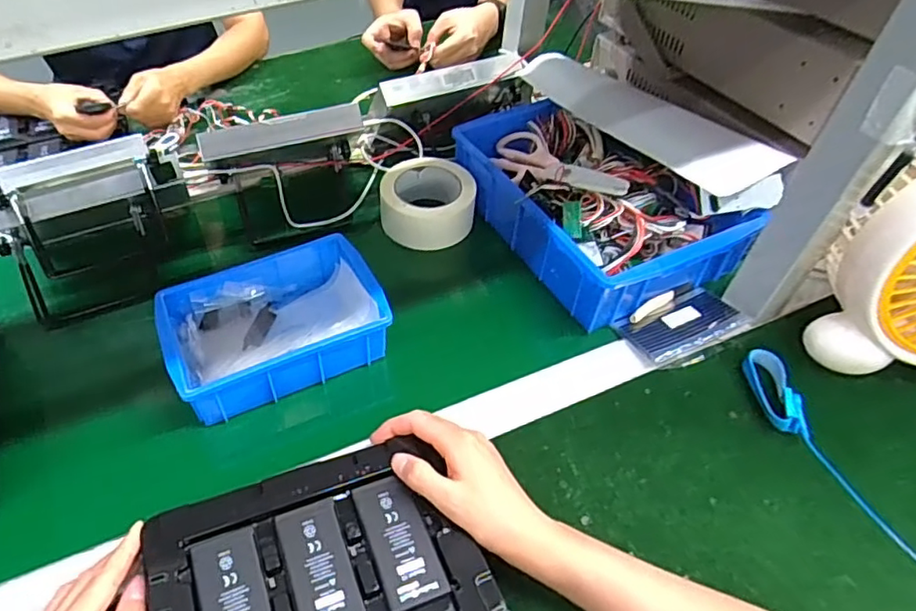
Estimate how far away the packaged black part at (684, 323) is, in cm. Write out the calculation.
Edges: (620, 330), (749, 319)
True size across the view ≈ 12.7 cm
Size in the image = √((749 - 620)² + (330 - 319)²) = 129 px
Focal length ≈ 580 px
Depth = focal length · true size / size in the image = 580 · 12.7 / 129 = 57.1 cm
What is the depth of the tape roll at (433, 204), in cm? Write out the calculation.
Edges: (379, 203), (475, 203)
True size across the view ≈ 11.6 cm
Size in the image = 475 - 379 = 96 px
Depth = focal length · true size / size in the image = 580 · 11.6 / 96 = 70.1 cm
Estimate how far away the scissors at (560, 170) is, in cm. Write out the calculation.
Edges: (505, 136), (622, 195)
True size across the view ≈ 14.6 cm
Size in the image = √((622 - 505)² + (195 - 136)²) = 131 px
Depth = focal length · true size / size in the image = 580 · 14.6 / 131 = 64.6 cm
